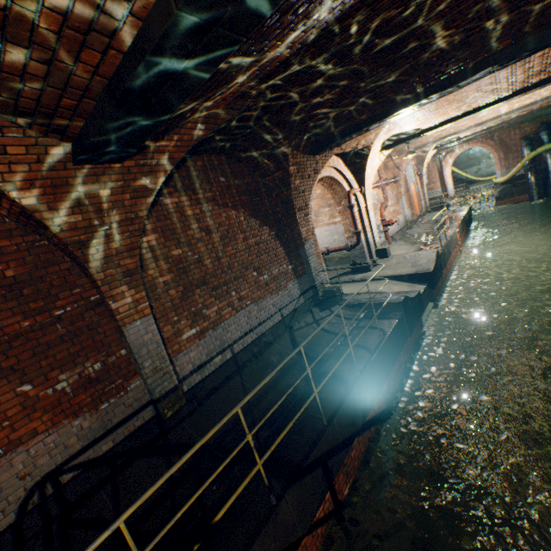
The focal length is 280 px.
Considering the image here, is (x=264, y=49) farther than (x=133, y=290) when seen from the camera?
No

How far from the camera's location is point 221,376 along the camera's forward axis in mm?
5348

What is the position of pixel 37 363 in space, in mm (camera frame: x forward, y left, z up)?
(3473, 3001, -1112)

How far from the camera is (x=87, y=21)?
1.65 m

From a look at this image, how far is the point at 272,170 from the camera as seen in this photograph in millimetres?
6594

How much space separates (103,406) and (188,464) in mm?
1471

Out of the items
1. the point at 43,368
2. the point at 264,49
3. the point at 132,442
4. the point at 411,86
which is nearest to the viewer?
the point at 264,49

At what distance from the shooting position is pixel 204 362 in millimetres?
5215

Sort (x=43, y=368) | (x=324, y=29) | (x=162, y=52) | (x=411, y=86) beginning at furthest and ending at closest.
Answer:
1. (x=411, y=86)
2. (x=43, y=368)
3. (x=324, y=29)
4. (x=162, y=52)

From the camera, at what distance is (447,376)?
401 inches

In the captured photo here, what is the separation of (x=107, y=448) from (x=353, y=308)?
6079 millimetres

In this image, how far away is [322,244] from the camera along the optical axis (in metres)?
13.1

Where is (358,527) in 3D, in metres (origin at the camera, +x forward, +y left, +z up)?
(4.43, -1.33, -4.05)

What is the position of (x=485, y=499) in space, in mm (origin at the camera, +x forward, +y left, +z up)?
(6688, -5089, -5444)

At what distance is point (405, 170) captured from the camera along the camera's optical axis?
1485 cm

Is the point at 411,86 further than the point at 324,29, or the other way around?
the point at 411,86

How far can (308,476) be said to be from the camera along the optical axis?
3557 mm

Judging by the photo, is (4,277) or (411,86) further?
(411,86)

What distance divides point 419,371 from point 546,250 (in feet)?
69.1

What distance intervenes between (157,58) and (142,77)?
8.4 inches

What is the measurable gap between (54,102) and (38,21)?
2.55 ft

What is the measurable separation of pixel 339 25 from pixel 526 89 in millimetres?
8131

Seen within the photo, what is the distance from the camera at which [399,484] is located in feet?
18.9
